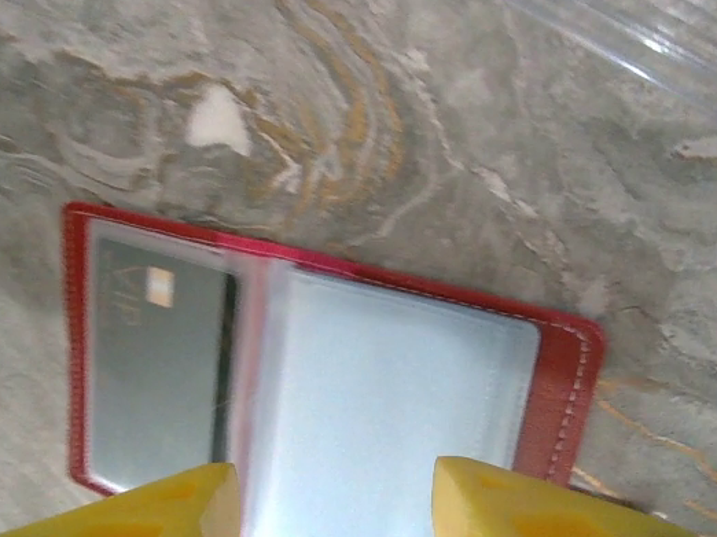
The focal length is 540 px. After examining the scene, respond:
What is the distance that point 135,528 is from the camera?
69 mm

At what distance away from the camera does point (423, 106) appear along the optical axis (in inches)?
4.89

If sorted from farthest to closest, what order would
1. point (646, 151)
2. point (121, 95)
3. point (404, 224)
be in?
point (121, 95) → point (404, 224) → point (646, 151)

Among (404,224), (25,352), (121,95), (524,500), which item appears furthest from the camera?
(25,352)

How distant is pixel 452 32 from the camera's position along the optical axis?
0.390 feet

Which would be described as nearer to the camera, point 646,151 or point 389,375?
point 646,151

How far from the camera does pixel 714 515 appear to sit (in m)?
0.113

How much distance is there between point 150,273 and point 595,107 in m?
0.123

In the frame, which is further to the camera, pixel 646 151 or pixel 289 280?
pixel 289 280

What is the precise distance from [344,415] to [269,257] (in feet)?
0.153

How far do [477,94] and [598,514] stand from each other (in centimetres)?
8.6

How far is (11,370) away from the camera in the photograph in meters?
0.205

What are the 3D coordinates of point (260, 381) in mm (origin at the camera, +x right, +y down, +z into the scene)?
(-29, 33, 153)

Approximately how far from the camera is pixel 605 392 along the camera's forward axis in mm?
118

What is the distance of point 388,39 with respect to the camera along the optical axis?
12.5 centimetres

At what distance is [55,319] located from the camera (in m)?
0.189

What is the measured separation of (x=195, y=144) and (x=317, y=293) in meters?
0.056

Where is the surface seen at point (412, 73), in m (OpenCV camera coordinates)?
(0.012, -0.044, 0.124)

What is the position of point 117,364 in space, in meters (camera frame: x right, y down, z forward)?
(-0.079, 0.032, 0.171)

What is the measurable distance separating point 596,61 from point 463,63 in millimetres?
27

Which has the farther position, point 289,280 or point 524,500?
point 289,280

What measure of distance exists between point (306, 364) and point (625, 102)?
0.096 metres

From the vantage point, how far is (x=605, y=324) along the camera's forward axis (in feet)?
0.381
